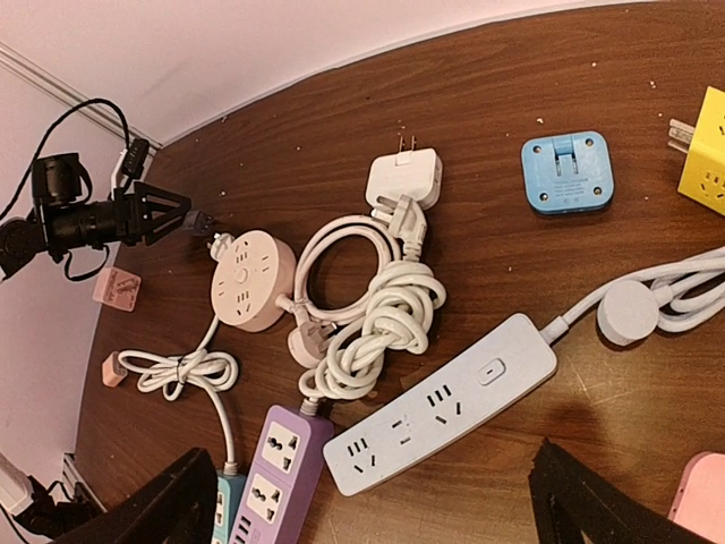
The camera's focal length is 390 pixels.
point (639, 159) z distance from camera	23.4 centimeters.
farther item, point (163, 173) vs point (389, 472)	Point (163, 173).
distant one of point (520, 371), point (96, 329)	Point (96, 329).
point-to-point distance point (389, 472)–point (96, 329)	68.7 centimeters.
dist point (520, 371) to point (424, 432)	7.2 centimeters.
